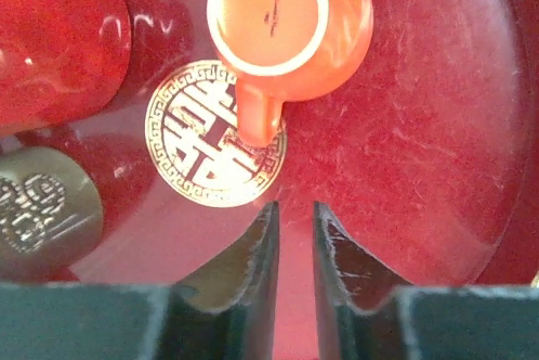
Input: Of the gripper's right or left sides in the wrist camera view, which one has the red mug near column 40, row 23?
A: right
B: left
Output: B
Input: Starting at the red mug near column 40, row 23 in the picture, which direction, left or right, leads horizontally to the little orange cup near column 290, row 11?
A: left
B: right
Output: B
